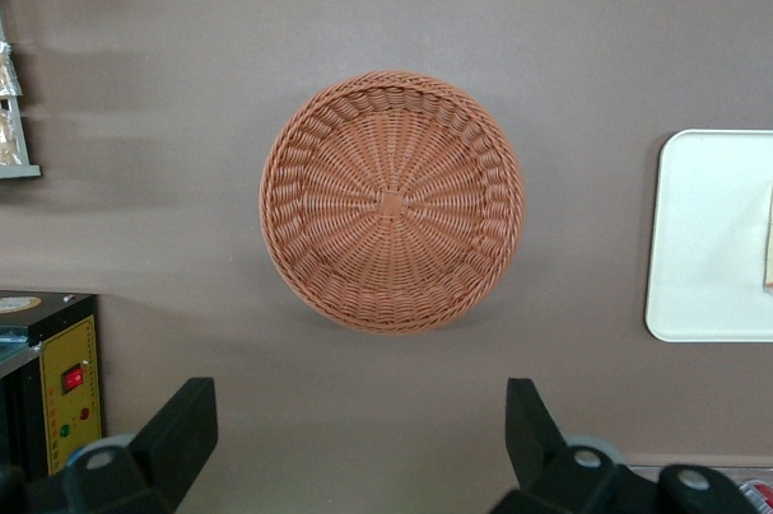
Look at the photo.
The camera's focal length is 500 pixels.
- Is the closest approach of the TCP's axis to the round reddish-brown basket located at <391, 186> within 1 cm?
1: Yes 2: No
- 2: No
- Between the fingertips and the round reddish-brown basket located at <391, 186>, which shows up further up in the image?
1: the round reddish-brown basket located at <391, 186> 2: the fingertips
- 1: the round reddish-brown basket located at <391, 186>
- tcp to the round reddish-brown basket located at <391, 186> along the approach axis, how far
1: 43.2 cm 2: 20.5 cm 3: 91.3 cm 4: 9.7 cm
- 1: 43.2 cm
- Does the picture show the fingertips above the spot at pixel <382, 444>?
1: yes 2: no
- 1: yes
